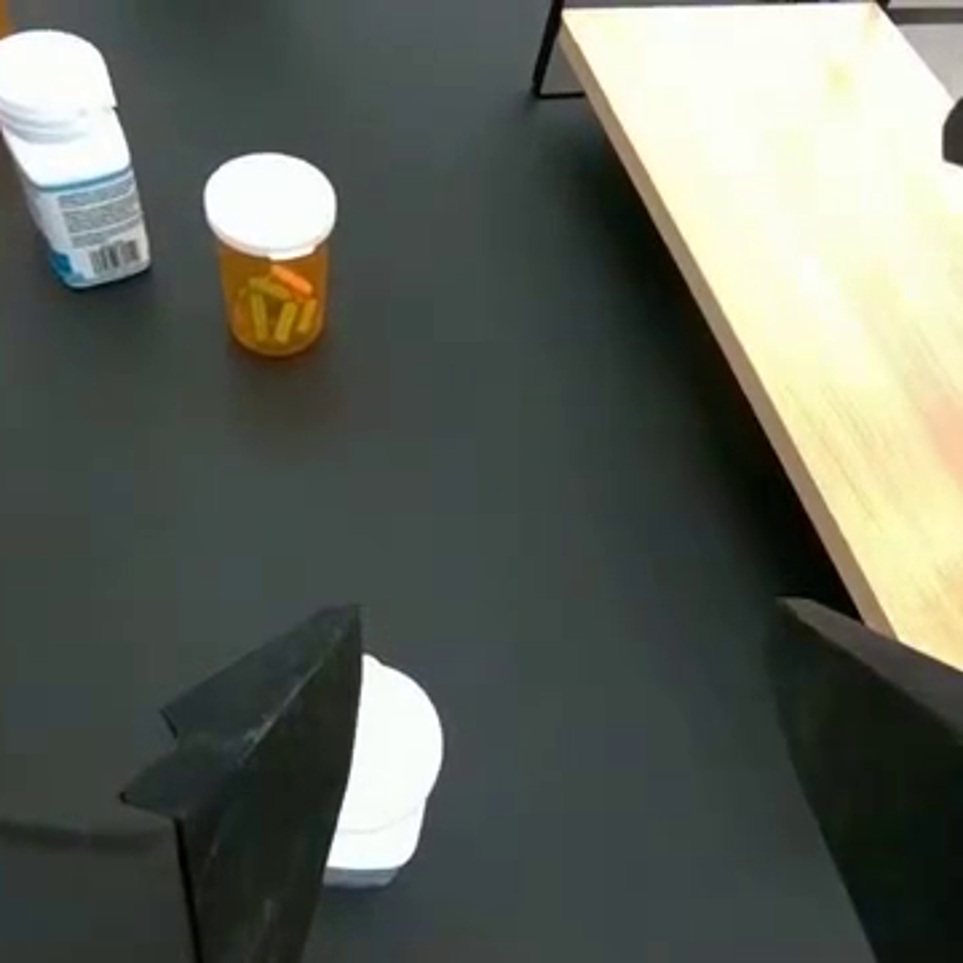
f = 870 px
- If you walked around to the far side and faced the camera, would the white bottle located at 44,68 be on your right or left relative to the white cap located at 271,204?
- right
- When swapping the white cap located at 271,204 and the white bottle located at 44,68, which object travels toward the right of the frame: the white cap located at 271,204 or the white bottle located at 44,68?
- the white bottle
